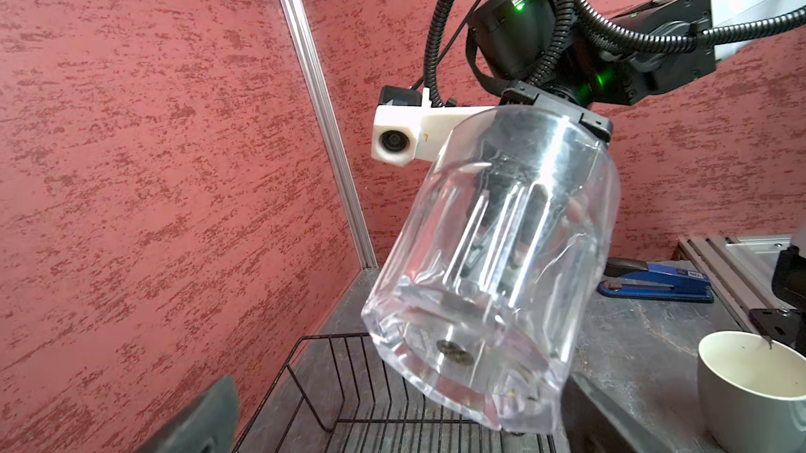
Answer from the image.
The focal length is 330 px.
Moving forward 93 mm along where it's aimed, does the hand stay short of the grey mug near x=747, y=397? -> Yep
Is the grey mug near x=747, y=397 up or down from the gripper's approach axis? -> Down
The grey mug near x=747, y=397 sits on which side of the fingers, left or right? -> Right
